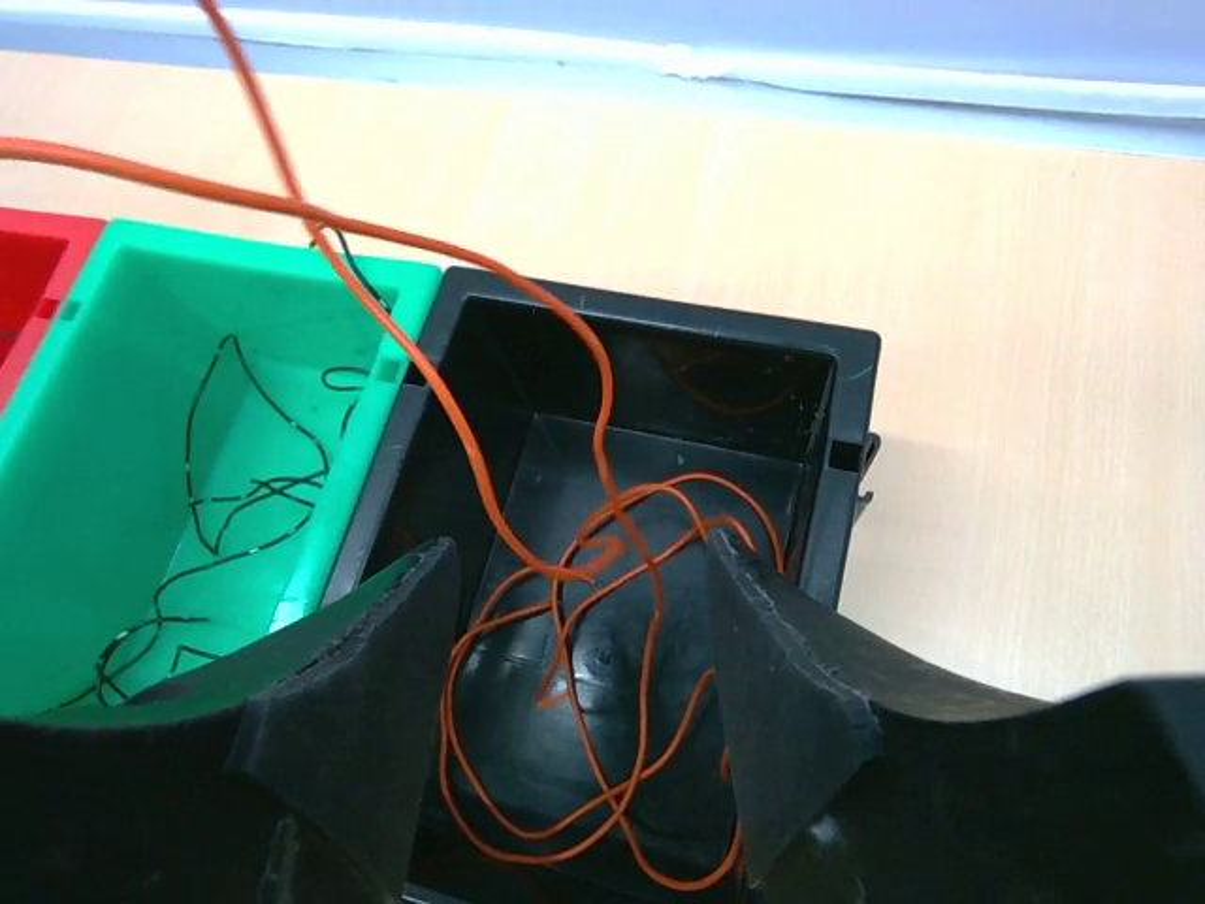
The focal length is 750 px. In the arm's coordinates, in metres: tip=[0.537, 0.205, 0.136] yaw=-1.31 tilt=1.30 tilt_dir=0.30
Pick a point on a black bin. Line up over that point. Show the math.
Black bin: at (755, 400)
Going straight down, the gripper lands at: (640, 645)
Error right in the picture ≈ 0.041 m
Error up in the picture ≈ 0.060 m
Picture right, in the arm's axes = (cos(yaw), sin(yaw)) = (cos(-1.31), sin(-1.31)) = (0.258, -0.966)
Picture up, in the arm's axes = (-sin(yaw), cos(yaw)) = (0.966, 0.258)
Move = error right · picture right + error up · picture up = 0.041 · (0.258, -0.966) + 0.060 · (0.966, 0.258) = (0.069, -0.024) m
New position = tip + move = (0.537, 0.205) + (0.069, -0.024) = (0.606, 0.181) m
Length of the move = √(0.069² + (-0.024)²) = 0.073 m
Lined up already (within 0.02 m)? 0.073 ≥ 0.02, so no
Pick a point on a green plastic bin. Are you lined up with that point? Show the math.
Green plastic bin: at (136, 403)
Going straight down, the gripper lands at: (640, 645)
Error right in the picture ≈ -0.168 m
Error up in the picture ≈ 0.079 m
Picture right, in the arm's axes = (cos(yaw), sin(yaw)) = (cos(-1.31), sin(-1.31)) = (0.258, -0.966)
Picture up, in the arm's axes = (-sin(yaw), cos(yaw)) = (0.966, 0.258)
Move = error right · picture right + error up · picture up = -0.168 · (0.258, -0.966) + 0.079 · (0.966, 0.258) = (0.033, 0.183) m
New position = tip + move = (0.537, 0.205) + (0.033, 0.183) = (0.570, 0.388) m
Length of the move = √(0.033² + 0.183²) = 0.186 m
Lined up (within 0.02 m)? 0.186 ≥ 0.02, so no
